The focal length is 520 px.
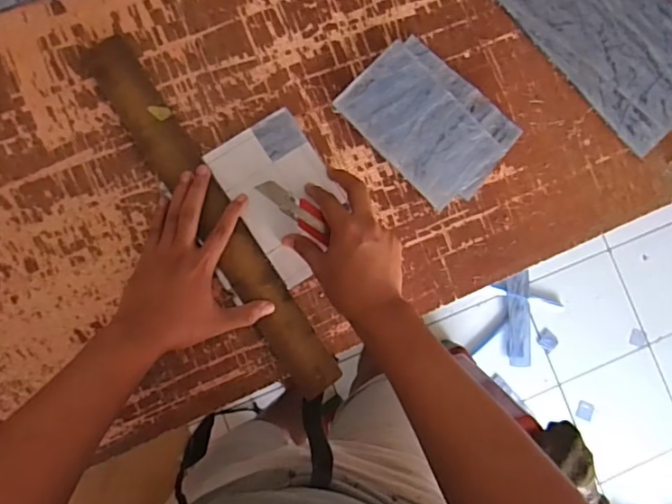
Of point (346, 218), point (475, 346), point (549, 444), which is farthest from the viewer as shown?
point (475, 346)

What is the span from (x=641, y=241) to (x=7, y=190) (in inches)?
63.90

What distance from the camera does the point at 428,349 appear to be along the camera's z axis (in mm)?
458

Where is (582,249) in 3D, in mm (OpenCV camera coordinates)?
(748, -10, 1560)

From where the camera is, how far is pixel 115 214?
564 mm

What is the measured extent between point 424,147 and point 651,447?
144.9 centimetres

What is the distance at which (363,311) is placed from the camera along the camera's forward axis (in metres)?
0.487

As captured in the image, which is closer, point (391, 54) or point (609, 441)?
point (391, 54)

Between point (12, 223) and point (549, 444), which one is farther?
point (549, 444)

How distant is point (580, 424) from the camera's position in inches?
59.84

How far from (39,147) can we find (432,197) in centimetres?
42.7

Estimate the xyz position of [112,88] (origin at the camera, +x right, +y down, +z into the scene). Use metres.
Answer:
(-0.240, -0.177, 0.558)

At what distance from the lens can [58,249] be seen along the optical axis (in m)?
0.559

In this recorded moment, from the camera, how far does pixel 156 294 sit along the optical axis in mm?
506

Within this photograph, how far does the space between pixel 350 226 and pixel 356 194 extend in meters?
0.042

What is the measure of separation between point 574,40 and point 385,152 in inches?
10.64

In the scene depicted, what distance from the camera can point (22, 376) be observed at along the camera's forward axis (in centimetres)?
55.7

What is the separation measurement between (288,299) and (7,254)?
29.7cm

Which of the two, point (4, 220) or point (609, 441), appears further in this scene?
point (609, 441)

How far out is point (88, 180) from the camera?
1.840 feet

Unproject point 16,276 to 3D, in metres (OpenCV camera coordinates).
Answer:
(-0.333, 0.025, 0.556)

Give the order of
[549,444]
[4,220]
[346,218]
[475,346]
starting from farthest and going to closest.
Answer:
[475,346], [549,444], [4,220], [346,218]

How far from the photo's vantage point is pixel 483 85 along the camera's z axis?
0.600 meters
